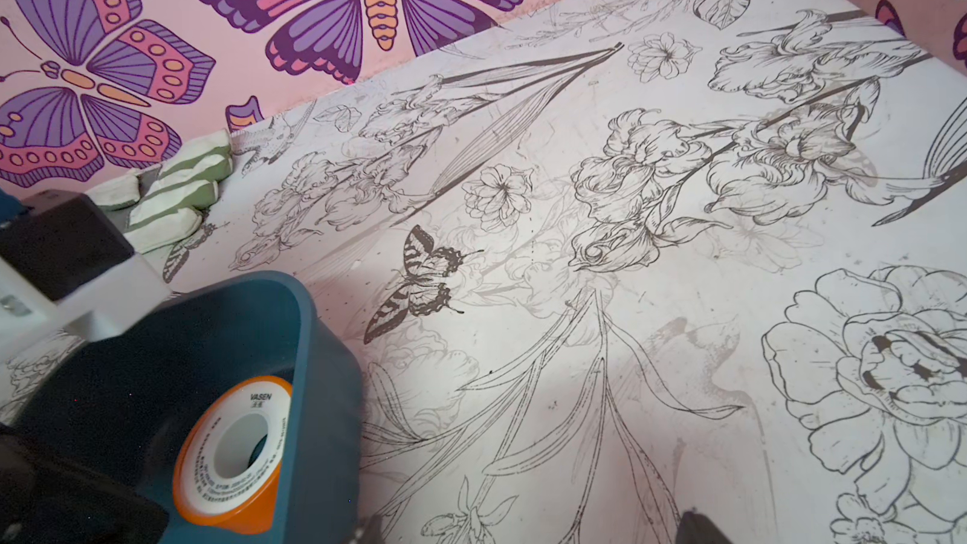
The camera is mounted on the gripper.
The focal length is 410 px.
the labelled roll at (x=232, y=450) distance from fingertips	0.198 m
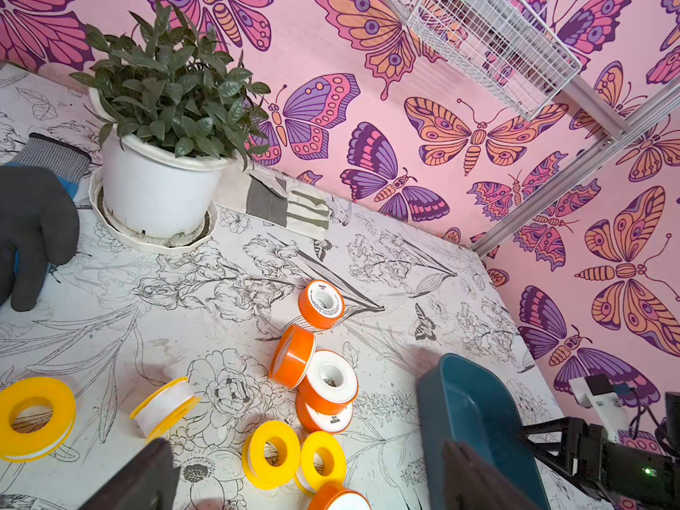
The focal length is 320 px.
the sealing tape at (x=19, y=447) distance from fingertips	0.278 m
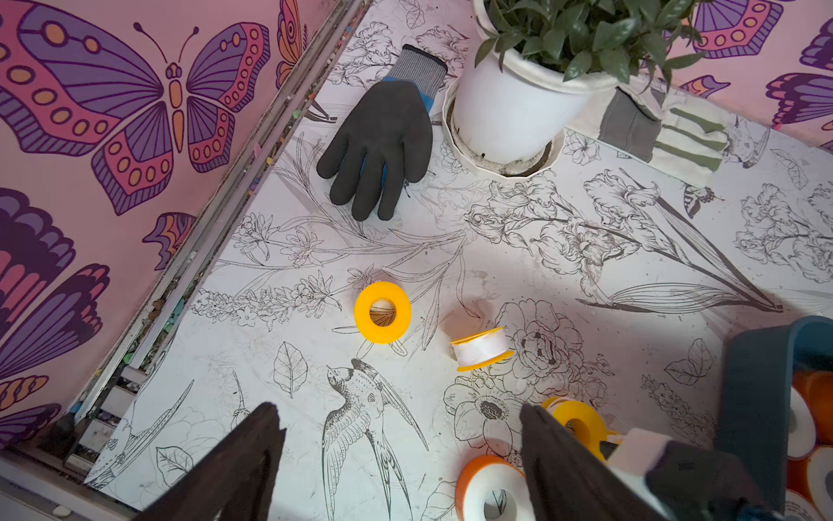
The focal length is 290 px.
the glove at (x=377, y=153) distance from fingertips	0.302 m
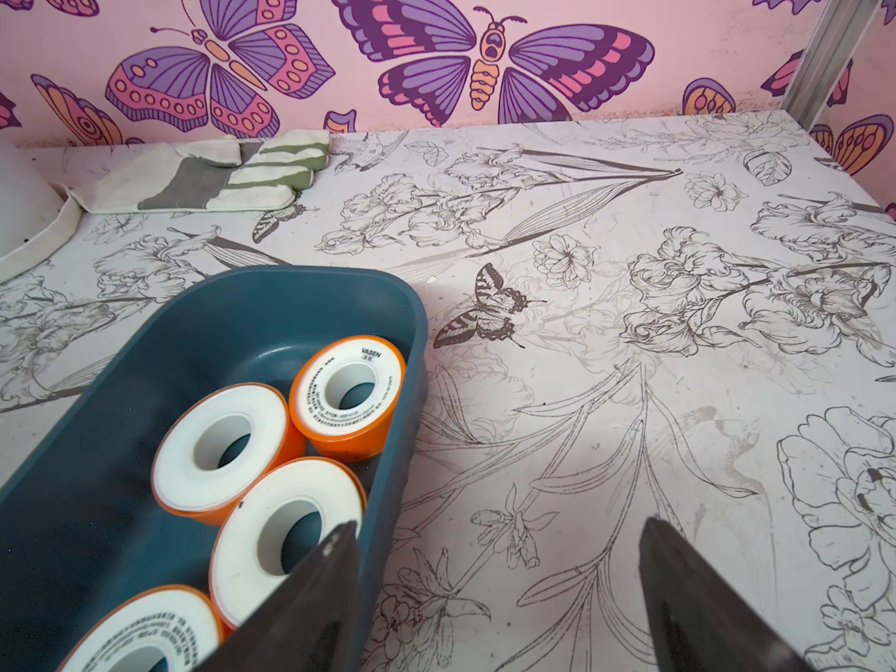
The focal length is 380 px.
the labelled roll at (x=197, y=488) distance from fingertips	0.186 m
